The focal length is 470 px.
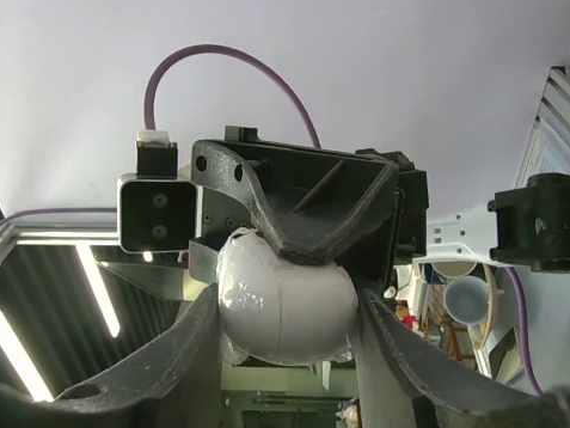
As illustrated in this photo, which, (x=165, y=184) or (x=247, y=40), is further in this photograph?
(x=247, y=40)

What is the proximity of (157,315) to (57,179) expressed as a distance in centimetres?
370.4

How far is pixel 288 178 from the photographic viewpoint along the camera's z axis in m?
0.214

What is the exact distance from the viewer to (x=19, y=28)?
0.673 metres

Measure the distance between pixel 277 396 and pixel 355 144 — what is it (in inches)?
160.11

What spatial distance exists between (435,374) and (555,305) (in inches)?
25.79

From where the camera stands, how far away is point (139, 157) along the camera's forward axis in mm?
265

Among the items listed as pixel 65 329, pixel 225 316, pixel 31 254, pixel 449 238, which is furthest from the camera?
pixel 65 329

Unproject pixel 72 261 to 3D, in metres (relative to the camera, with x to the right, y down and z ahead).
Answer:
(-1.463, 0.327, 3.245)

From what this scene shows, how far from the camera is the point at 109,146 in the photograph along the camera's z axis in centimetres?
77.9

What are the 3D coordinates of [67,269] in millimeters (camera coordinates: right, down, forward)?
(-1472, 379, 3191)

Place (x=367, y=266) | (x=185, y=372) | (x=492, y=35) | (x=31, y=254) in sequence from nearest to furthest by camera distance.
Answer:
(x=185, y=372) → (x=367, y=266) → (x=492, y=35) → (x=31, y=254)

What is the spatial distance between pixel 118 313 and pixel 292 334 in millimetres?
3951

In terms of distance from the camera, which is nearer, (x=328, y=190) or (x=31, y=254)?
(x=328, y=190)

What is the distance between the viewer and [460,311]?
0.811 meters

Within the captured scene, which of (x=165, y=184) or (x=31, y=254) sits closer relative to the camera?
(x=165, y=184)

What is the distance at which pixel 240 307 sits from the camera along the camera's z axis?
0.417 feet

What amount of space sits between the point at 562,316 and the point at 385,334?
62.4cm

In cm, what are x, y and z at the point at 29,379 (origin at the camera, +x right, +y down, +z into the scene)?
(-149.1, 96.7, 272.4)

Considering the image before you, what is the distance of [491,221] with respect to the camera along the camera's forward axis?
0.437m

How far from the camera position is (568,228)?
0.390 meters

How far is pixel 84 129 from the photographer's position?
764mm

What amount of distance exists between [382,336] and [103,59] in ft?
2.311
